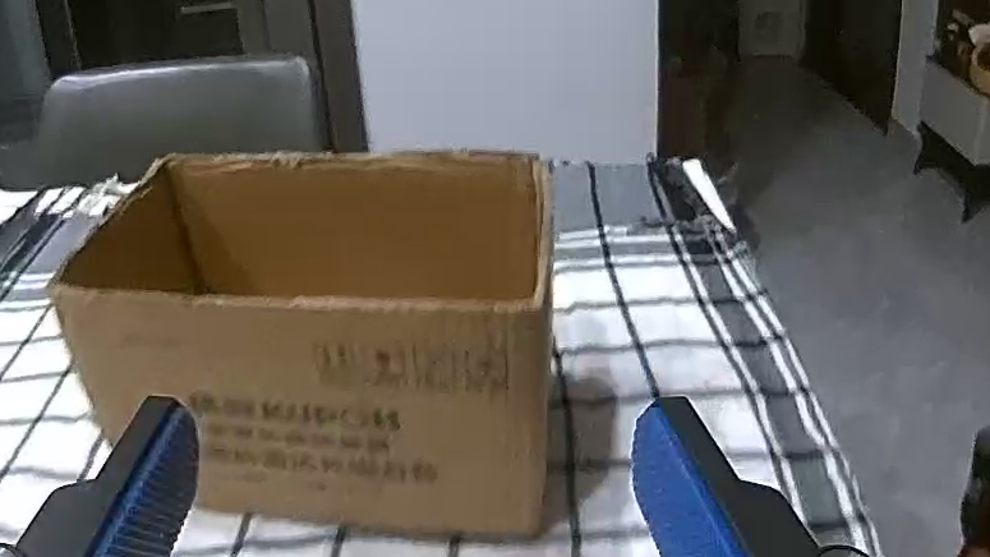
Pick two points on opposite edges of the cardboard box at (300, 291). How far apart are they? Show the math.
Actual span: about 20.1 cm
Opposite edges: (300, 156), (300, 518)
Apparent span = 518 - 156 = 362 px
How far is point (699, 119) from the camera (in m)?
2.102
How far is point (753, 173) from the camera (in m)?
2.316
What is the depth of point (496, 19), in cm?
147.6
